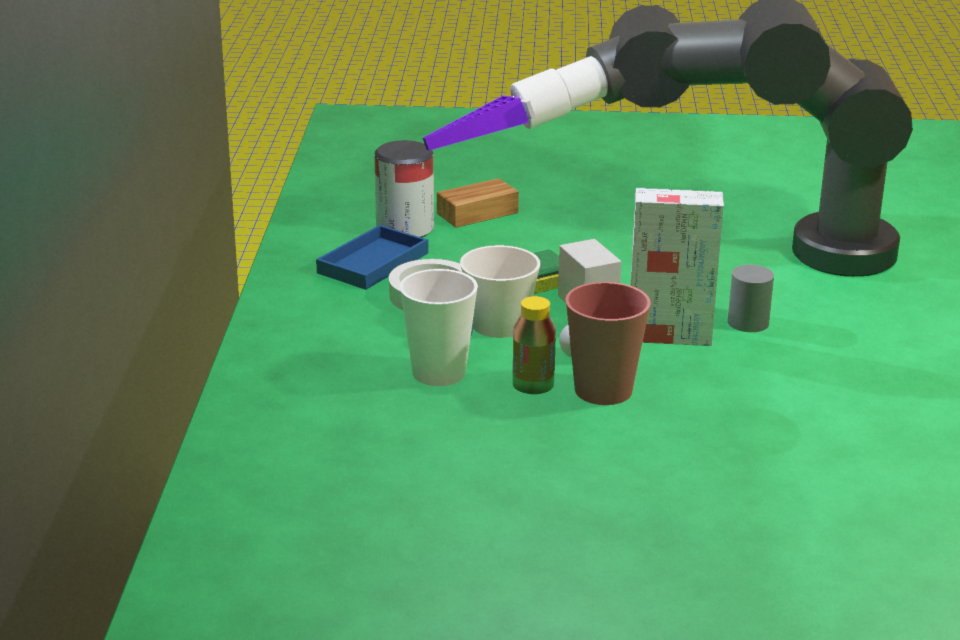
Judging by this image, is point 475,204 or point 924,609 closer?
point 924,609

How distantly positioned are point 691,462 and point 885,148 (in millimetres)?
529

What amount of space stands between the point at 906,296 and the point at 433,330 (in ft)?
1.989

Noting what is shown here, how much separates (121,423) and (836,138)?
0.912 metres

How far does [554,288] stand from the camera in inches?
77.13

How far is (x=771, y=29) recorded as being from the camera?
1864 millimetres

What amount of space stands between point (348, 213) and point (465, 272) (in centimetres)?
37.3

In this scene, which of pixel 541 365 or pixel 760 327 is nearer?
pixel 541 365

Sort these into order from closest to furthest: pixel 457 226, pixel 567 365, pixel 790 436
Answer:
pixel 790 436, pixel 567 365, pixel 457 226

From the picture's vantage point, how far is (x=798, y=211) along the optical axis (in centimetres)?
217.1

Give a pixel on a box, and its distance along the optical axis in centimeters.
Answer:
[677, 262], 179.5 centimeters

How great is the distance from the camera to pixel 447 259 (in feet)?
6.668

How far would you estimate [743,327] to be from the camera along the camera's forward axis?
1.868m

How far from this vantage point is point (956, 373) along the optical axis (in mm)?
1790

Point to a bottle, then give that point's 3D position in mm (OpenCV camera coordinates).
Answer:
(534, 347), at (57, 29, 1715)

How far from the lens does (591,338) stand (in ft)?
5.510

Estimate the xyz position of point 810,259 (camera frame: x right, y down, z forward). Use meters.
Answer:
(0.405, -0.074, 2.011)

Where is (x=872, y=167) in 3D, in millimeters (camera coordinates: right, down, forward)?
(468, -182, 1960)

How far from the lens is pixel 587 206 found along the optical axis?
2.180 m
